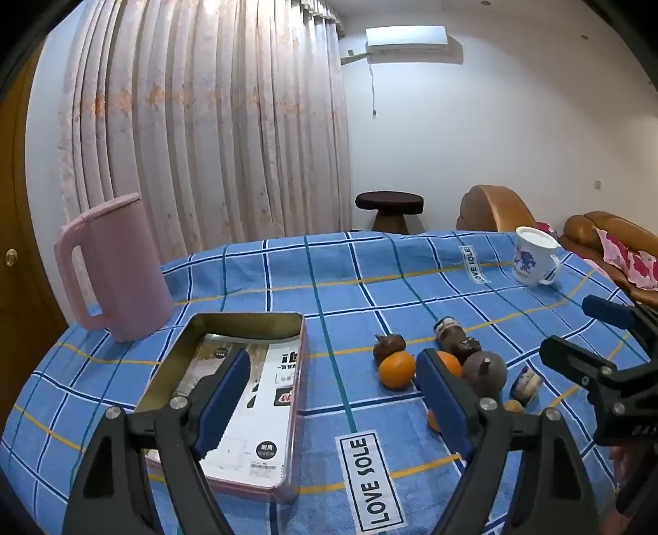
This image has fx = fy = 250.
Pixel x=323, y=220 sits 7.4 feet from the camera.
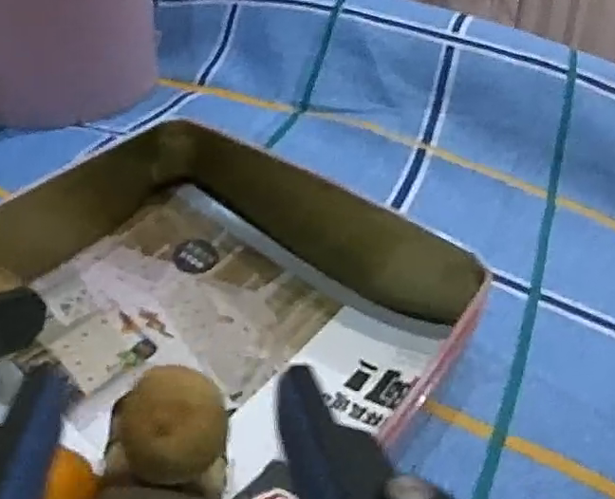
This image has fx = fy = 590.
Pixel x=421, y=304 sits 0.7 feet from the camera.
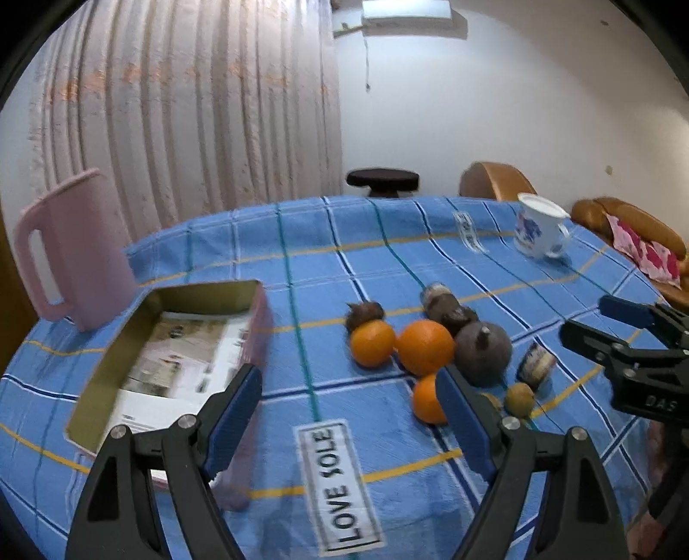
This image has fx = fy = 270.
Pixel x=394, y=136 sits 7.2 feet from the camera.
